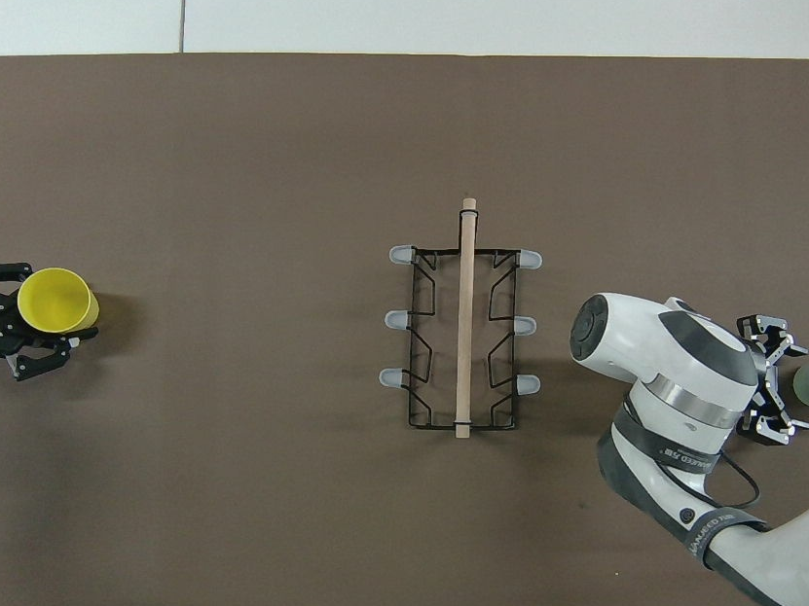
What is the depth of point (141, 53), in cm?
90.3
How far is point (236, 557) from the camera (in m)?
0.827
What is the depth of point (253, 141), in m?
0.888
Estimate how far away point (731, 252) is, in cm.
87.6
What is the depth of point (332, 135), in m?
0.889
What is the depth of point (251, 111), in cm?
89.1
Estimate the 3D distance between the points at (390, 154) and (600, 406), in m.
0.429
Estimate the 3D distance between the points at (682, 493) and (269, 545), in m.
0.512
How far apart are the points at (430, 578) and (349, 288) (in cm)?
38.0
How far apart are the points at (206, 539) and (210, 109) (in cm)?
55.8
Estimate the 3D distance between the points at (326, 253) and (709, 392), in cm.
51.5
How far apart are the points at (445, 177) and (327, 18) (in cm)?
27.8
